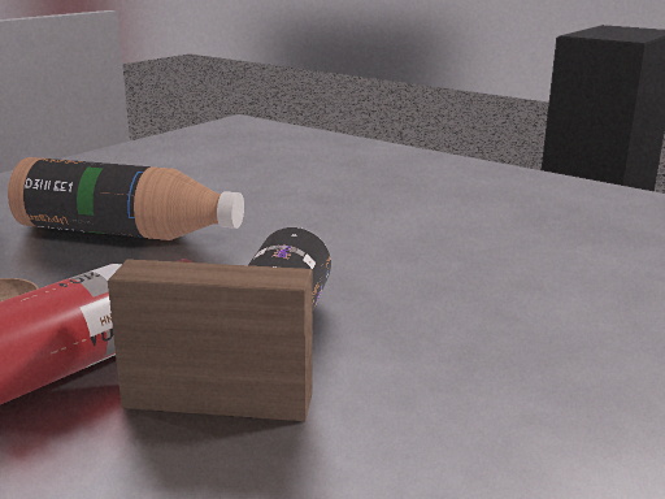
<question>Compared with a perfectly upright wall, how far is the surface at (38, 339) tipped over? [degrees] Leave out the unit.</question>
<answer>27</answer>
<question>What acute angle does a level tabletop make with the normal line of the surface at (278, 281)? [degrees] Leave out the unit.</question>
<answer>90</answer>
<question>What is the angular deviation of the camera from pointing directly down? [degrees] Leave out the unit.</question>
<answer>68</answer>
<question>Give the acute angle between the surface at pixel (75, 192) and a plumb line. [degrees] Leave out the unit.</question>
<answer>25</answer>
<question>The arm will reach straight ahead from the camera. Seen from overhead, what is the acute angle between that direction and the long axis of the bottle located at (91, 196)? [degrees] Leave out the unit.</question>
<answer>77</answer>
